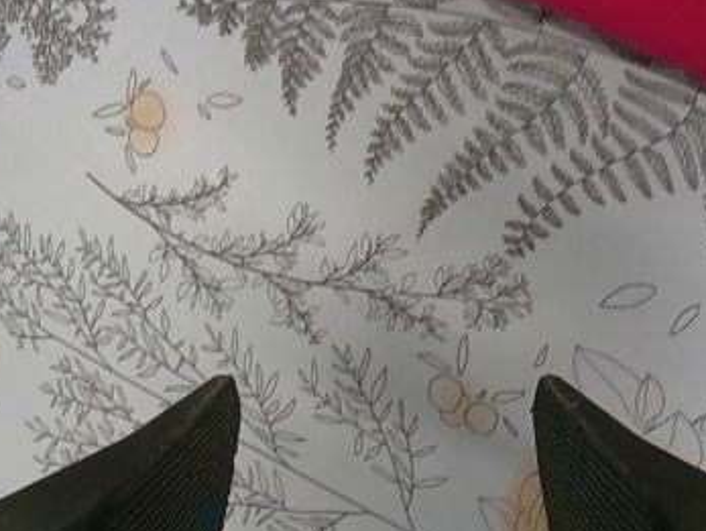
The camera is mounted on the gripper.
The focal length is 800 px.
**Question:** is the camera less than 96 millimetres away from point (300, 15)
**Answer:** no

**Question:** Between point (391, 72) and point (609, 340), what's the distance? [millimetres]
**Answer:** about 80 millimetres

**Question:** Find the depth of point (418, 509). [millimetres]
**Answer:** about 202 millimetres

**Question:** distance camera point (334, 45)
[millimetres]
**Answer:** about 192 millimetres

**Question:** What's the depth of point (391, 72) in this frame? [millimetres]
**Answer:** about 189 millimetres

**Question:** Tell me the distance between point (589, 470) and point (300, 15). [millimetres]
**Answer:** about 132 millimetres

